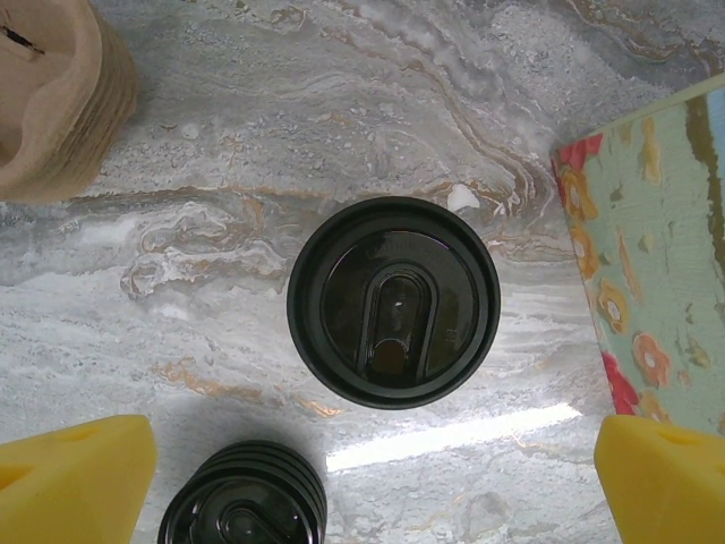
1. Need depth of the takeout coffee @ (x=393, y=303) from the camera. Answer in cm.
17.6 centimetres
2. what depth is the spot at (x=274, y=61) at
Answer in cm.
28.2 centimetres
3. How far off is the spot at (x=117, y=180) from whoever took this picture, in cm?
27.8 centimetres
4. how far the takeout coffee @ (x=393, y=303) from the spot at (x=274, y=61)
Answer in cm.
19.3 centimetres
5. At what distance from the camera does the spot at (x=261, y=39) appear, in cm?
28.0 centimetres
